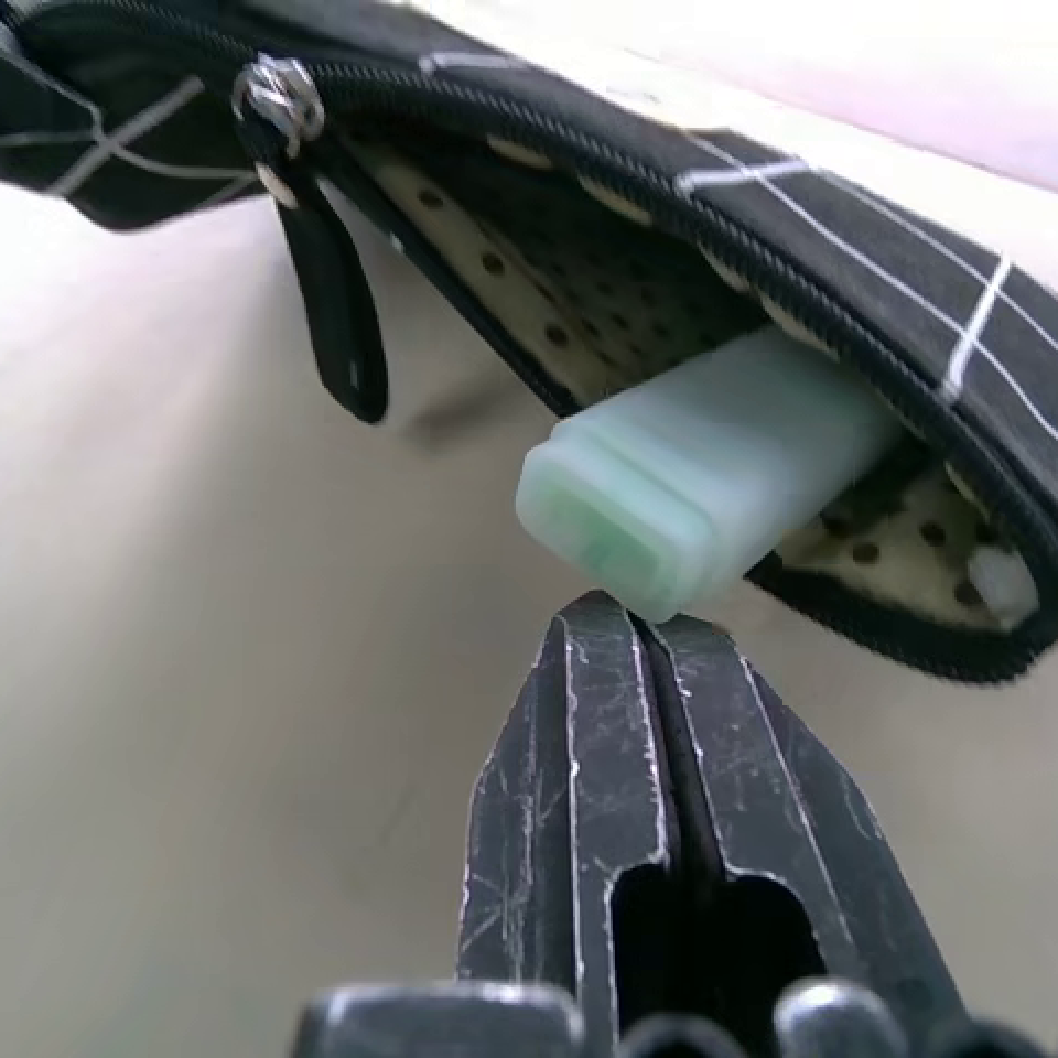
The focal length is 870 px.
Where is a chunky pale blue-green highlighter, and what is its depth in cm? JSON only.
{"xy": [662, 490], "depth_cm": 9.3}
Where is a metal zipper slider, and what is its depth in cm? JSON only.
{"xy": [274, 89], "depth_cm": 11.7}
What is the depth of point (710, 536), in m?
0.090
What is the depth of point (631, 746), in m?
0.065
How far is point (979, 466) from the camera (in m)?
0.100
